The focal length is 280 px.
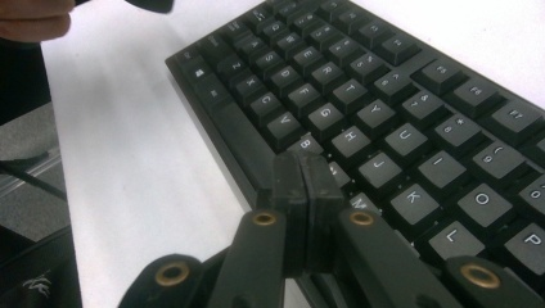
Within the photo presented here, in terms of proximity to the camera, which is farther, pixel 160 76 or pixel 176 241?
pixel 160 76

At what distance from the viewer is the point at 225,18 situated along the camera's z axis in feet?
0.790

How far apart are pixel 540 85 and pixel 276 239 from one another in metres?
0.176

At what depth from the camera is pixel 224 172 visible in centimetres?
15.9

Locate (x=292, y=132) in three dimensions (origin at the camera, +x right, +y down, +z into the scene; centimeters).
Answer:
(1.0, -1.1, 14.0)

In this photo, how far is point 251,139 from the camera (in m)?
0.145

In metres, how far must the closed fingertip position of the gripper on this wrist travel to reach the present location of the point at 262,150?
0.032

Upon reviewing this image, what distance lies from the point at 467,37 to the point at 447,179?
120 mm

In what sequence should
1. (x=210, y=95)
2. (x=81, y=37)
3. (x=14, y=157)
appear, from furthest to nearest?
1. (x=14, y=157)
2. (x=81, y=37)
3. (x=210, y=95)

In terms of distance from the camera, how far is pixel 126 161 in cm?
17.8

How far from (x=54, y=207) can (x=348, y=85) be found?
1202 mm

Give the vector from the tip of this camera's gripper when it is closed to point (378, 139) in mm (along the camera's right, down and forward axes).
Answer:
(41, -13, 18)

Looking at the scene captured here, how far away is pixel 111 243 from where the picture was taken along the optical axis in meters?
0.149

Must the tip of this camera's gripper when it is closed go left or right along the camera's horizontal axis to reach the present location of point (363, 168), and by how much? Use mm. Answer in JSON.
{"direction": "right", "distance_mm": 30}

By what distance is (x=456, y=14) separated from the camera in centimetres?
18.9

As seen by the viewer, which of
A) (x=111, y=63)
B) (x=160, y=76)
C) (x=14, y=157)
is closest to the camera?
(x=160, y=76)

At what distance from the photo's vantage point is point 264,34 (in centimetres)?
18.7

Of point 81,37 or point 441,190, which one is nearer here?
point 441,190

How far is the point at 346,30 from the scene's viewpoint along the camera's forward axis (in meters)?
0.172

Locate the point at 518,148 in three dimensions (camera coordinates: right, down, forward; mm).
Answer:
(101, -2, 114)

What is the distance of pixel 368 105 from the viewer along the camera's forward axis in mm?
137

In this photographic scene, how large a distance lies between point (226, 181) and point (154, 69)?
12.6 centimetres

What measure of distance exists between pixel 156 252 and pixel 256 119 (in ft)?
0.282

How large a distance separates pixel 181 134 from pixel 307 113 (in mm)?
85

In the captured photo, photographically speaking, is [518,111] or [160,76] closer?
[518,111]

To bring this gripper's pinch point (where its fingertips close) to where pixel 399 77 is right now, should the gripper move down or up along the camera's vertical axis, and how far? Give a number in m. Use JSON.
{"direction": "up", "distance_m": 0.045}

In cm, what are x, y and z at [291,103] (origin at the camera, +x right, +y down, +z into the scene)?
(1.0, -2.7, 15.1)
